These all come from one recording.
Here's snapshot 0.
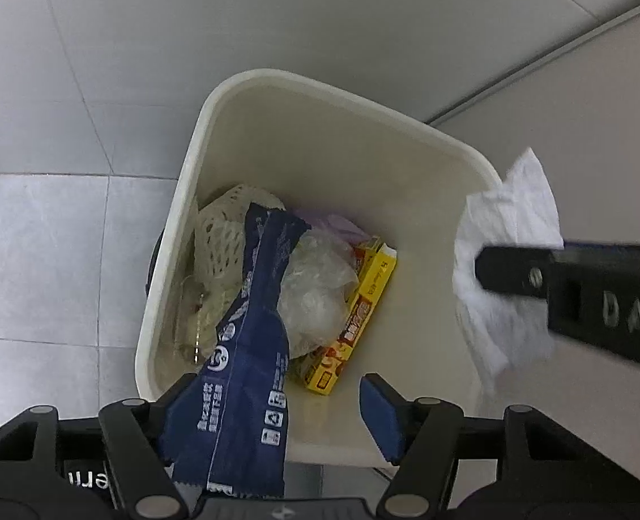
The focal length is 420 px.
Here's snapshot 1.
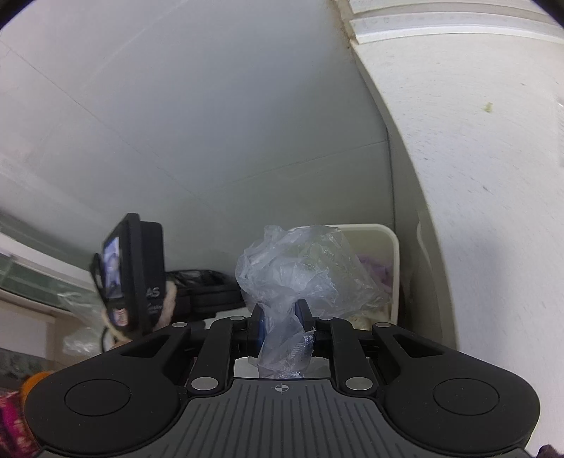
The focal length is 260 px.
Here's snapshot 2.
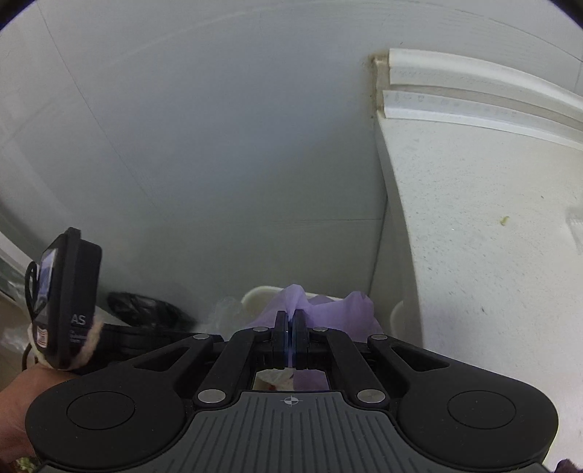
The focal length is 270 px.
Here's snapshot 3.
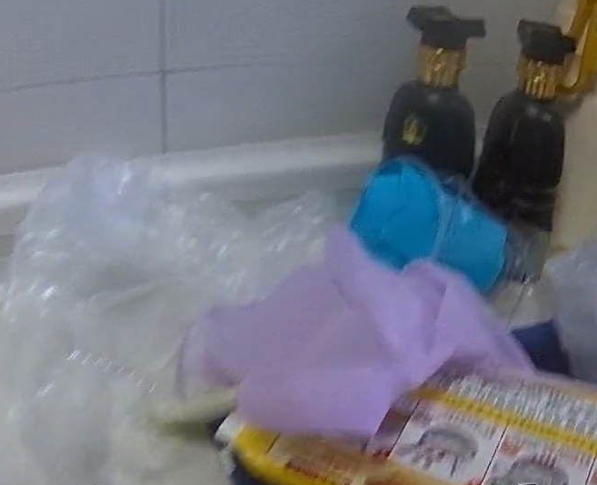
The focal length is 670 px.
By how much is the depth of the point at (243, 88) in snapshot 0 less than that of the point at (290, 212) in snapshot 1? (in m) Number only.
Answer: 0.309
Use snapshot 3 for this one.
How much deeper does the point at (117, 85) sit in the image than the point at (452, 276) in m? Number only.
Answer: 0.107
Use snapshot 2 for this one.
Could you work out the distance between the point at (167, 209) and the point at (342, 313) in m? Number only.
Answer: 0.311
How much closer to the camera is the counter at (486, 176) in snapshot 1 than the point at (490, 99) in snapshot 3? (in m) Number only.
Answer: 0.304
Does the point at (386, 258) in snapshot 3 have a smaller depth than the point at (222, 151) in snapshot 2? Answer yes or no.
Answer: no
